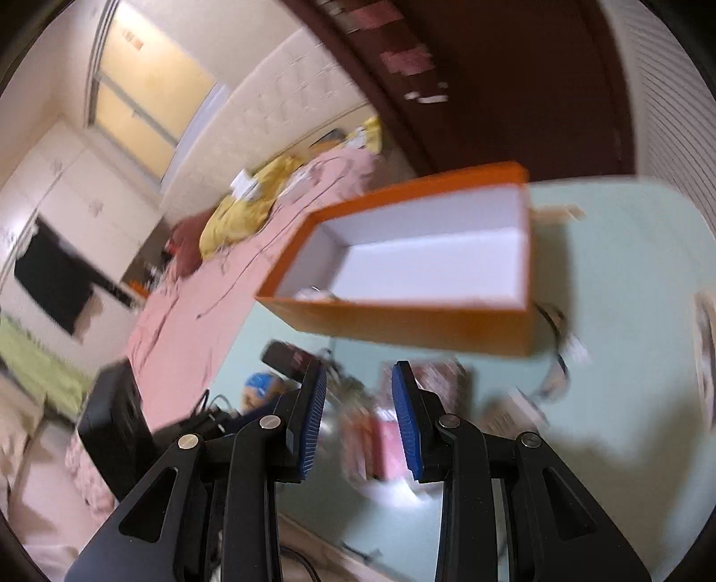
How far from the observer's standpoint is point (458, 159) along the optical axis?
0.78 metres

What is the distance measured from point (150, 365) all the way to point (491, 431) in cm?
139.1

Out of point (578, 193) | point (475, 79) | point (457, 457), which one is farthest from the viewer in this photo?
point (475, 79)

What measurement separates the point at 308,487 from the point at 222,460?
0.15 metres

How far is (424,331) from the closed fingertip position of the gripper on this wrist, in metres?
0.07

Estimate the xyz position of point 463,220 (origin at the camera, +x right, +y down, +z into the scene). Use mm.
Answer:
(100, -74, 236)

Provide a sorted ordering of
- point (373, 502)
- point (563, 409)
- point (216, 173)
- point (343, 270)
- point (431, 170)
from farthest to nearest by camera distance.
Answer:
point (216, 173)
point (431, 170)
point (343, 270)
point (373, 502)
point (563, 409)

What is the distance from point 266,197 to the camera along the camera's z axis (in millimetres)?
909

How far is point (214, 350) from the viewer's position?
0.62 m

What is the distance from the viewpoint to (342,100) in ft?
2.34

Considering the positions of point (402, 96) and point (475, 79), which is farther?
point (402, 96)

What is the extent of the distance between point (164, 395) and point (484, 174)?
1.01 metres

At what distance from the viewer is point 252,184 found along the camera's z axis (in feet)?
3.01

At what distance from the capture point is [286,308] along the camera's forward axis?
9.73 inches

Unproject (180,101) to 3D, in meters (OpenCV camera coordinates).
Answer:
(-0.805, -0.905, 0.813)

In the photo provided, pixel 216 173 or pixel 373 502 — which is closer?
pixel 373 502

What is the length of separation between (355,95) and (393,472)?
917 millimetres

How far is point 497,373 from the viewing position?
0.16 m

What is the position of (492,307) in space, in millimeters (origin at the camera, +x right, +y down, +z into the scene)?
(67, 4, 125)

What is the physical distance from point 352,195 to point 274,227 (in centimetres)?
28.3

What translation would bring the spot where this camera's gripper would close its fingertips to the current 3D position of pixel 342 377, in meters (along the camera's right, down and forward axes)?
(-0.013, 0.030, 0.100)

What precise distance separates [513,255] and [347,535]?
0.25m

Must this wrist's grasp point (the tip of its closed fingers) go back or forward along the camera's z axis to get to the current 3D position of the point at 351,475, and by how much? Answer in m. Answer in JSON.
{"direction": "forward", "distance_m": 0.039}

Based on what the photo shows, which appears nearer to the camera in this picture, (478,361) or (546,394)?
(546,394)

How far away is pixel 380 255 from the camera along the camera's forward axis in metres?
0.30

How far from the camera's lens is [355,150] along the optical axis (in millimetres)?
731

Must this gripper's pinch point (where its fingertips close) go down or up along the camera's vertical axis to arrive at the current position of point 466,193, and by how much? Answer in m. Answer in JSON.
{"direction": "up", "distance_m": 0.128}
